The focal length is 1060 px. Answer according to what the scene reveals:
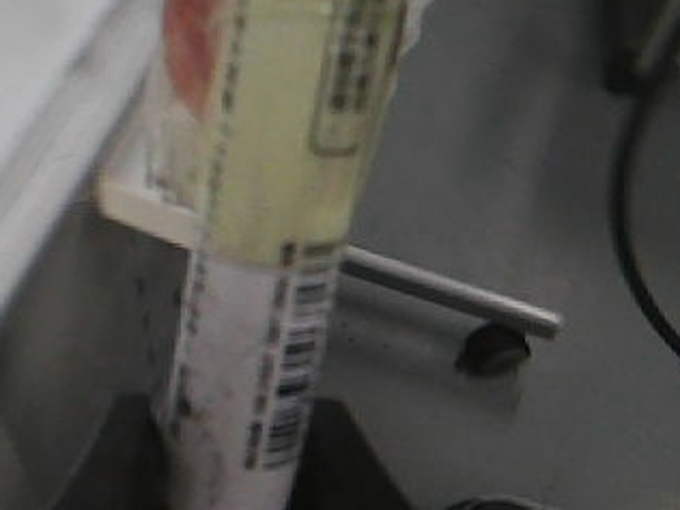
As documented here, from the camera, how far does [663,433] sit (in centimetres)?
121.9

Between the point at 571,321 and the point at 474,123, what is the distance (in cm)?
28.6

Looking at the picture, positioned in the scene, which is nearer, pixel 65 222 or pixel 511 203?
pixel 65 222

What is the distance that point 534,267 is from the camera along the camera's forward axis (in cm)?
129.1

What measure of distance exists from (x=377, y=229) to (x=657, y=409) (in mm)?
364

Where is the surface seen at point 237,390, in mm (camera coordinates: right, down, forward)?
(-9, 12, 93)

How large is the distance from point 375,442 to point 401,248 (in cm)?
24.0

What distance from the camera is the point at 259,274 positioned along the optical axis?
0.087 m

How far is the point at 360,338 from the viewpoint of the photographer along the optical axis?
1216mm

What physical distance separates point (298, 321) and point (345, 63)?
2.3cm

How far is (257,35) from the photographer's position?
0.079m

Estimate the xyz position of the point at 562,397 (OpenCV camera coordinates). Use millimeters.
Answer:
(242, 154, 1219)

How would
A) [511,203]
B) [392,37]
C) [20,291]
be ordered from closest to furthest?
[392,37]
[20,291]
[511,203]

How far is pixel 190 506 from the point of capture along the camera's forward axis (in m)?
0.099

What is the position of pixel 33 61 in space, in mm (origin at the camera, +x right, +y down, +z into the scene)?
(-72, -45, 242)

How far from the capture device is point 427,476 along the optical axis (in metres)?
1.152

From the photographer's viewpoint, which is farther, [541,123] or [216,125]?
[541,123]

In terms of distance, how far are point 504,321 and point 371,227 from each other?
7.51 inches

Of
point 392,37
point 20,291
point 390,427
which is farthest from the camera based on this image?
point 390,427

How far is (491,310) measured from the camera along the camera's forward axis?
47.97 inches

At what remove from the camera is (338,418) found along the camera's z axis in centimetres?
11.0

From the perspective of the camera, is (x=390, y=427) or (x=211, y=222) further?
(x=390, y=427)

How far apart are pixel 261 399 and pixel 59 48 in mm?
177
